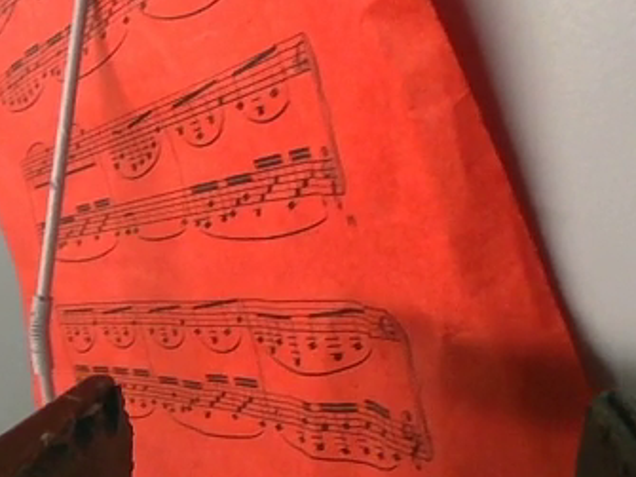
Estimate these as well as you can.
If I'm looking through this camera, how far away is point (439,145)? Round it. Around 11 cm.
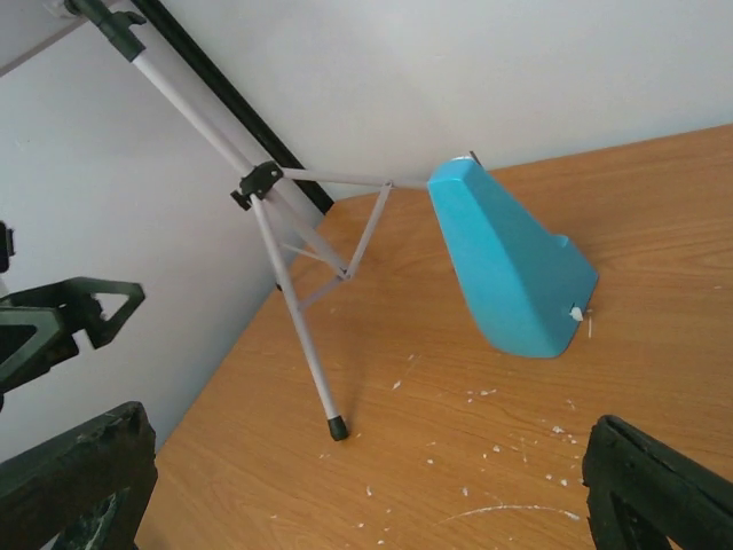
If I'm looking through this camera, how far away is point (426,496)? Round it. Around 41 cm.
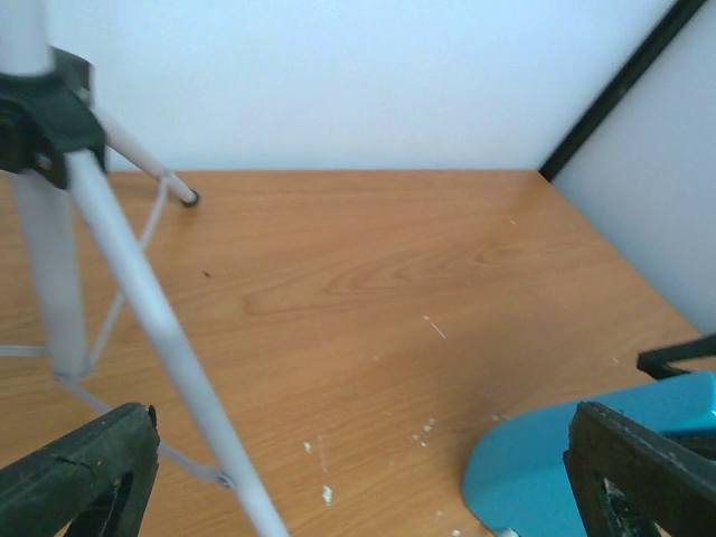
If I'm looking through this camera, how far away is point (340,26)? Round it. Around 47 cm.
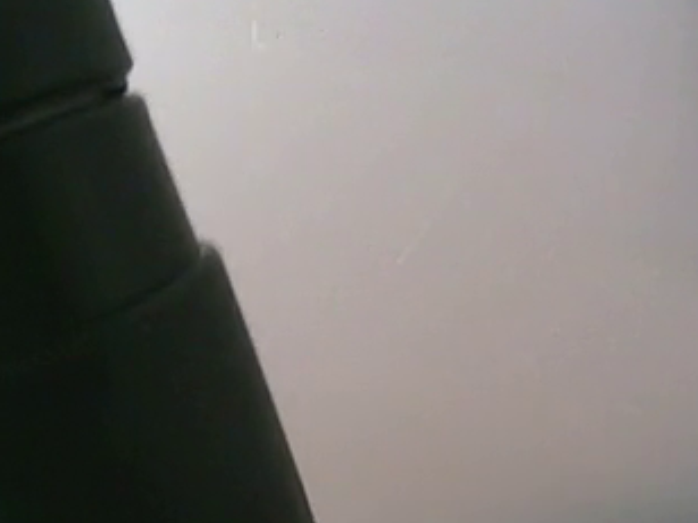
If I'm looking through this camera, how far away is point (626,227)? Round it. Around 66 cm.
